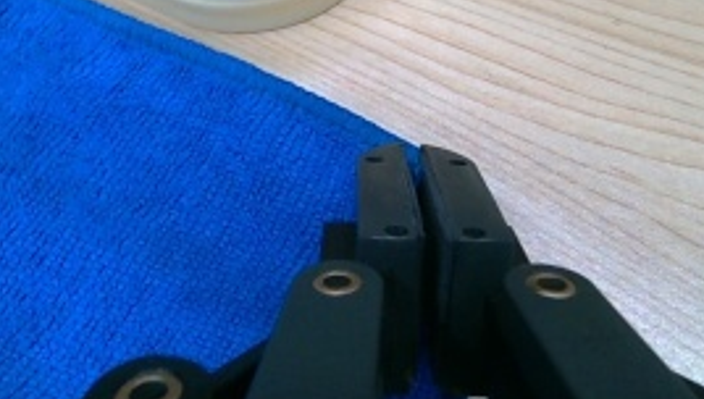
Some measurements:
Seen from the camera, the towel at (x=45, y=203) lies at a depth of 12 cm.
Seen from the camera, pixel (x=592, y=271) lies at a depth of 11 cm.
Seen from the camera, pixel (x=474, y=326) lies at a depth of 8 cm.
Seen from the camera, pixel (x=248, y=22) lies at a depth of 14 cm.
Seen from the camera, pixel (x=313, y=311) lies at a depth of 7 cm.
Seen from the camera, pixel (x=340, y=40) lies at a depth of 14 cm.
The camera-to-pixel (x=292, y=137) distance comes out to 12 cm.
